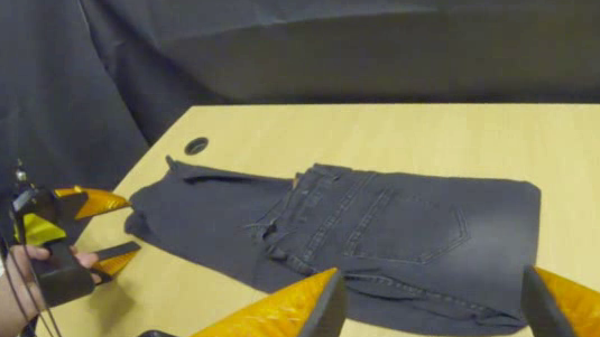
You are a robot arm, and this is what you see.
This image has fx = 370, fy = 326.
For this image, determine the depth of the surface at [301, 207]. About 425mm.
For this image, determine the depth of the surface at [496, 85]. About 503mm.
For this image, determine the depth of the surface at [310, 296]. About 135mm.
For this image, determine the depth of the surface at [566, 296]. About 95mm.
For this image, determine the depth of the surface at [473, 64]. About 491mm.
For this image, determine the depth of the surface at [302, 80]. About 668mm.
